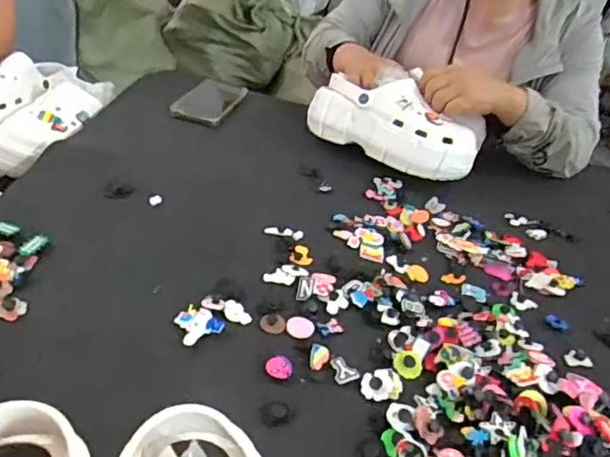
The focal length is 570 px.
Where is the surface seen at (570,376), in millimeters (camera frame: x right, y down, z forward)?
(248, 139, 530)

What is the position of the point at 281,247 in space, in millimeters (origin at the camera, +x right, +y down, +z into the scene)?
(-27, 21, 646)

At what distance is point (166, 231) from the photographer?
2.062 feet

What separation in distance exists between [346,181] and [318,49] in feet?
1.16

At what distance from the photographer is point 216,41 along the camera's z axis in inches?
87.12

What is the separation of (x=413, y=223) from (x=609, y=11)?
2132 mm

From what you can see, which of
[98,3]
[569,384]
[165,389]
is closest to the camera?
[165,389]

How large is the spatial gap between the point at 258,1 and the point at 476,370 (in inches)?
80.33

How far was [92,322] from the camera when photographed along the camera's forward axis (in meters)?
0.51

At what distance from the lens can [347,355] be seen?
1.748 feet

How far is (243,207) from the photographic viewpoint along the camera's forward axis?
68.9 centimetres

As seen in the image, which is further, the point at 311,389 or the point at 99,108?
the point at 99,108

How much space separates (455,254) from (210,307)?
313mm

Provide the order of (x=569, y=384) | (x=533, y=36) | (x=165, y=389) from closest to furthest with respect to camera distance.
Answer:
(x=165, y=389) → (x=569, y=384) → (x=533, y=36)

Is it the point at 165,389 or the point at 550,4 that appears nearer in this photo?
the point at 165,389

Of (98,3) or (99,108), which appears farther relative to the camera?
(98,3)

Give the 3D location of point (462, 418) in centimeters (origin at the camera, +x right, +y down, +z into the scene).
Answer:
(13.4, 16.2, 48.1)

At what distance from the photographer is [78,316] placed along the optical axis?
0.51m

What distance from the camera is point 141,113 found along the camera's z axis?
2.776 feet

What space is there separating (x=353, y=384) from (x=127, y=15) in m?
1.76

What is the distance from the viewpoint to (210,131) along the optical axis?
0.85 meters

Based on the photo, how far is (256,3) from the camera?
7.400 ft

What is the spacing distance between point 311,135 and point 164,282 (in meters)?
0.40
